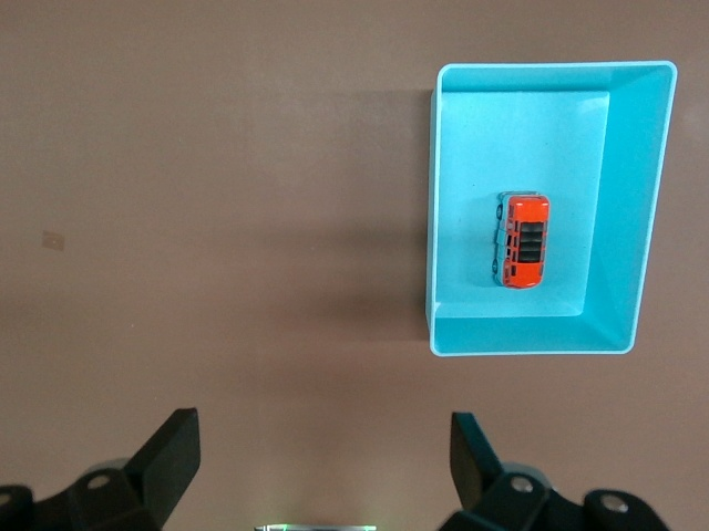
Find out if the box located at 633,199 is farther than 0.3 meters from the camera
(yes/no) Yes
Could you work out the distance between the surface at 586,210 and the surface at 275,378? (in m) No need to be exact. 0.49
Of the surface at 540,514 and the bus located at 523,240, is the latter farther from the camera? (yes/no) Yes
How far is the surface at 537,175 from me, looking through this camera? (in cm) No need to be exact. 55
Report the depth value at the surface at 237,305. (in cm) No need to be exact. 60
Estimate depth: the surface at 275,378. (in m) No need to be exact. 0.62
